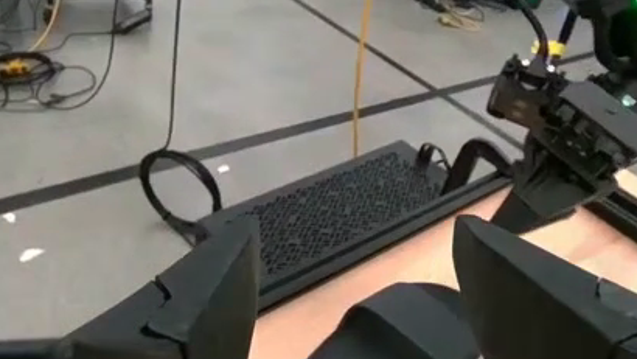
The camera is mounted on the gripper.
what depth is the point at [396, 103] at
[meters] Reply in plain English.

The estimated depth of the point at [396, 103] from the camera is 2.7 m.

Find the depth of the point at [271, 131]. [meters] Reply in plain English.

The z-distance from the camera to the point at [271, 131] is 2.2 m.

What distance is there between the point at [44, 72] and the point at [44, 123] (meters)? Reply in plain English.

Between the point at [44, 72] and the point at [44, 123], the distance is 0.4 m.

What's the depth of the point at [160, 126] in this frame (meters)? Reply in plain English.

The point at [160, 126] appears at a camera distance of 2.0 m.

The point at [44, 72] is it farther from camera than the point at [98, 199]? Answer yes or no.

yes

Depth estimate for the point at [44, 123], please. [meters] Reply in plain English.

The point at [44, 123] has a depth from the camera of 1.9 m.

